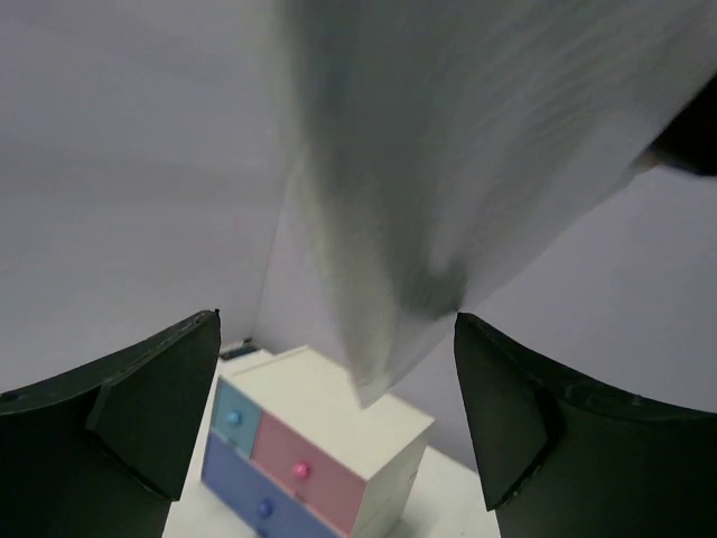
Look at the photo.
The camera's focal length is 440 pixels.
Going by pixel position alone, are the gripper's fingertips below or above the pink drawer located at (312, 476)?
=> The gripper's fingertips appear above the pink drawer located at (312, 476) in the image.
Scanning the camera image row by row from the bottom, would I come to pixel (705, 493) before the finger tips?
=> Yes.
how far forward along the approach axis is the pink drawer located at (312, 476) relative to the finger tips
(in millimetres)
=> That'd be 47 mm.
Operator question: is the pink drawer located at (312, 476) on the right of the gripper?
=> No.
